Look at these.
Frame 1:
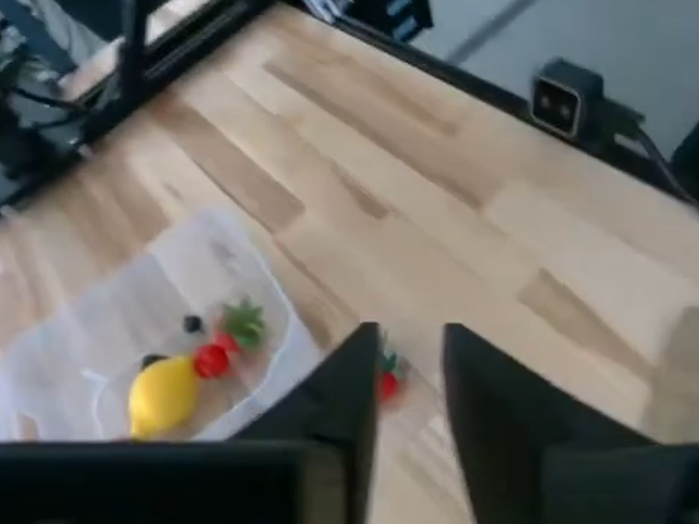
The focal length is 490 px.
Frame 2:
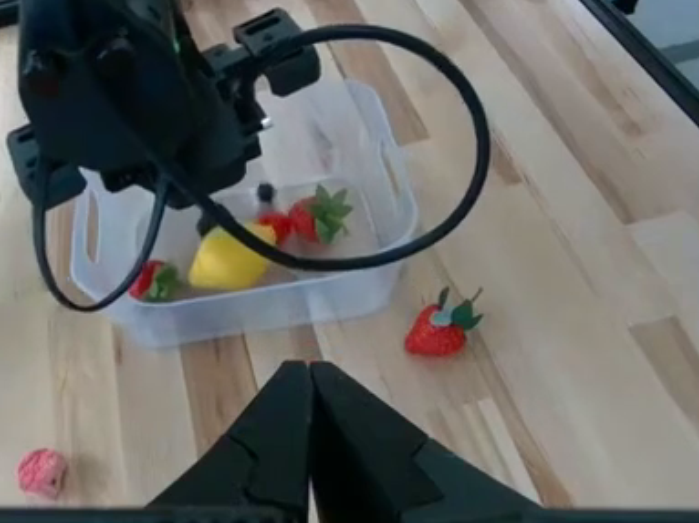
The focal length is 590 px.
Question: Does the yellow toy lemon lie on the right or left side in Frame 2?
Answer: left

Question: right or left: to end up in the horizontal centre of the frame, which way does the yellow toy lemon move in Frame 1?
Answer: right

